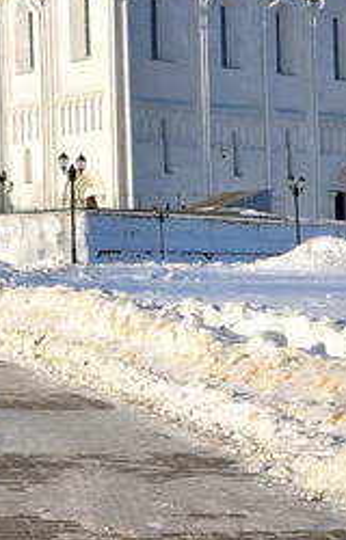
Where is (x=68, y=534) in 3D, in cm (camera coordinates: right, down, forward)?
(-46, 115, 643)

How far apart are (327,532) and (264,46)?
52.1 metres

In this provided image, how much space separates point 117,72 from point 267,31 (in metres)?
8.48

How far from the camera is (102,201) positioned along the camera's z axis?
5192cm

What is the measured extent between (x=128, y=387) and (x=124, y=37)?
4085 cm

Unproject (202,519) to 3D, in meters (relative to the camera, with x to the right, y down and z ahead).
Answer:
(0.13, 1.14, 6.78)

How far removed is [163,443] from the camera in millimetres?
9110

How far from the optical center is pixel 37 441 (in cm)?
925

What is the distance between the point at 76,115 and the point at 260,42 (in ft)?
28.4

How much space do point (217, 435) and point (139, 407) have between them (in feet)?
5.87

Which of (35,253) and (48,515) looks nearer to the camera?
(48,515)

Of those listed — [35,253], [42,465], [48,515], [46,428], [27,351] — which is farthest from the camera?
[35,253]

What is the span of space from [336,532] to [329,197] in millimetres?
53346

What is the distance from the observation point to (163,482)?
7.74 meters

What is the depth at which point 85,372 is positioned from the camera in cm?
1349

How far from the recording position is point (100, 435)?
9540mm

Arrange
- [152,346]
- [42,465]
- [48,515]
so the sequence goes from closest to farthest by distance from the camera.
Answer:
[48,515], [42,465], [152,346]

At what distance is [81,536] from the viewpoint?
6.38 meters

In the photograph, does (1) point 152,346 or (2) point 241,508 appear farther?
(1) point 152,346

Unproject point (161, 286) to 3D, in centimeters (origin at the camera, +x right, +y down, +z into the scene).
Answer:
(-20, 27, 2471)

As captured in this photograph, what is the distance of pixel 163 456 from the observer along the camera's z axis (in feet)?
28.1

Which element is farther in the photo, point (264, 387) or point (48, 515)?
point (264, 387)

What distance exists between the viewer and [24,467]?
8.27 meters
